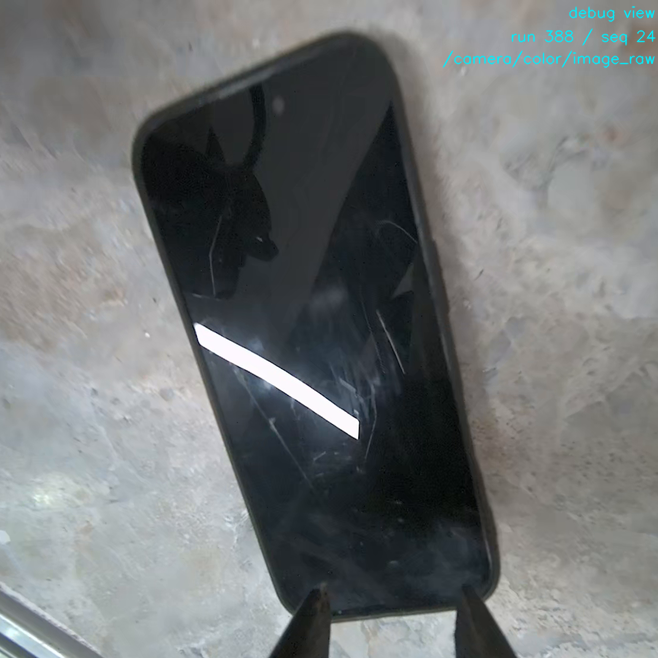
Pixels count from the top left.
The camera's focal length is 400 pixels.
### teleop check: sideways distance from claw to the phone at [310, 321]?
19 millimeters to the left

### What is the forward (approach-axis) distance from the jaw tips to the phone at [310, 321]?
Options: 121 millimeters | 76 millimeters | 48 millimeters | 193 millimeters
48 millimeters

